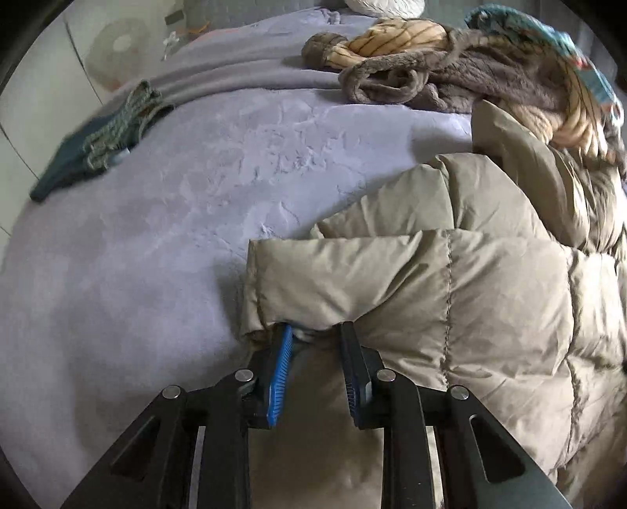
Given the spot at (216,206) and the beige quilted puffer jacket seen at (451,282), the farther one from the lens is the spot at (216,206).
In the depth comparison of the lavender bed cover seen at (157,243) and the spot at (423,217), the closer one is the spot at (423,217).
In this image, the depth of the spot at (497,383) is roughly 79 mm.
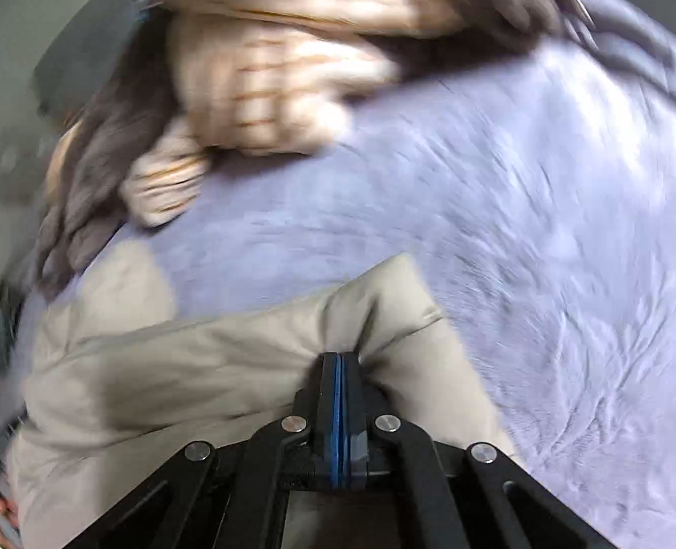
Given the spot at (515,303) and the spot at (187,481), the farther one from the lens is the spot at (515,303).
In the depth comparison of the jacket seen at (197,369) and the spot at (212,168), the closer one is the jacket seen at (197,369).
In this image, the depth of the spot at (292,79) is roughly 173 mm.
